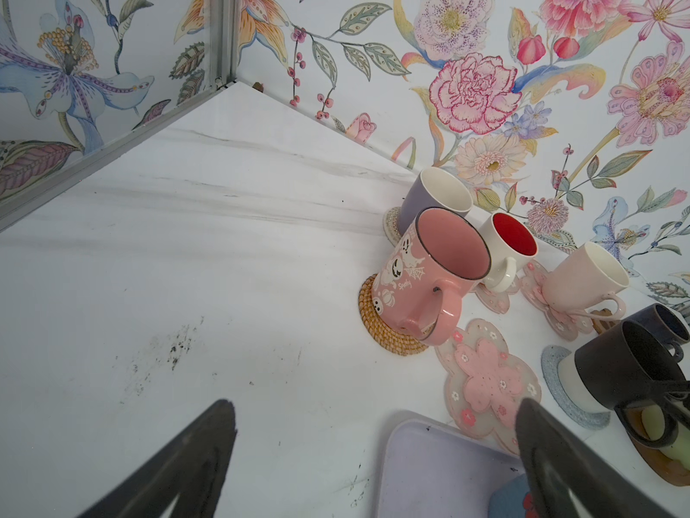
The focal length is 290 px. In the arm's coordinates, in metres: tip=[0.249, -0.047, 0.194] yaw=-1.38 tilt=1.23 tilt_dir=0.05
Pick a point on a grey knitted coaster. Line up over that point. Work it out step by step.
Grey knitted coaster: pixel (553, 380)
Where the gripper would land: (279, 488)
Error right in the picture ≈ 0.347 m
Error up in the picture ≈ 0.119 m
Picture right, in the arm's axes = (cos(yaw), sin(yaw)) = (cos(-1.38), sin(-1.38)) = (0.190, -0.982)
Picture up, in the arm's axes = (-sin(yaw), cos(yaw)) = (0.982, 0.190)
Move = error right × picture right + error up × picture up = 0.347 × (0.190, -0.982) + 0.119 × (0.982, 0.190) = (0.183, -0.318) m
New position = tip + move = (0.249, -0.047) + (0.183, -0.318) = (0.432, -0.365) m
Distance to move = √(0.183² + (-0.318)²) = 0.367 m
Lined up already (within 0.02 m)? 0.367 ≥ 0.02, so no
